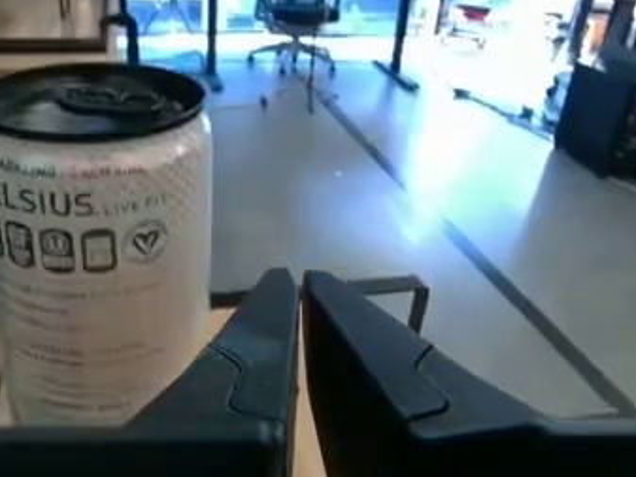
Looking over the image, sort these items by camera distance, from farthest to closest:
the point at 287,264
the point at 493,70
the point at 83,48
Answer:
the point at 493,70 → the point at 287,264 → the point at 83,48

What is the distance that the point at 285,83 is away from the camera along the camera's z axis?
13.714 feet

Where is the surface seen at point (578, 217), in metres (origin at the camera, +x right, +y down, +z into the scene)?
(1.107, -0.095, 2.761)

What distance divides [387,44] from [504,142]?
1320 millimetres

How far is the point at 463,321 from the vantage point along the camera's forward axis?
2001mm

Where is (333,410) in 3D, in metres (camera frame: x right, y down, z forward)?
(0.002, 0.023, 0.086)

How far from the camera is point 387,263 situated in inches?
89.57

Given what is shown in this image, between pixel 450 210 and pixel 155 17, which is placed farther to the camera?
pixel 155 17

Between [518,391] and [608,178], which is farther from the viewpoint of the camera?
[608,178]

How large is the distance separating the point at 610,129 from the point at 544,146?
49.4 cm

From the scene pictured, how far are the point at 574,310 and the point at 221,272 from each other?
3.841ft

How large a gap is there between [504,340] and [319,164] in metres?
1.42

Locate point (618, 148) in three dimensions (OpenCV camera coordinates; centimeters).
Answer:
(142.1, -43.9, 306.2)

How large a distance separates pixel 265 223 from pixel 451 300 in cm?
78.6

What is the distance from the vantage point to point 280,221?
248.6 centimetres

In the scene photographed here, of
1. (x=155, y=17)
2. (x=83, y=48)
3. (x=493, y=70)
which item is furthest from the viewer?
(x=493, y=70)

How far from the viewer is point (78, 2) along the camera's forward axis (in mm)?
1762

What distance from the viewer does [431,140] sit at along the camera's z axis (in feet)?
11.41

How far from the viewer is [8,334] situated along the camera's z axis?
14.8cm

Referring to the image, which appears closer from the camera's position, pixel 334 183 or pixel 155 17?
pixel 334 183

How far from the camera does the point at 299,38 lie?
4151 millimetres

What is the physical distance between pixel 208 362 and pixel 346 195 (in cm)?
270.3

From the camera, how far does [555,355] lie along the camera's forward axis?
1.90 metres
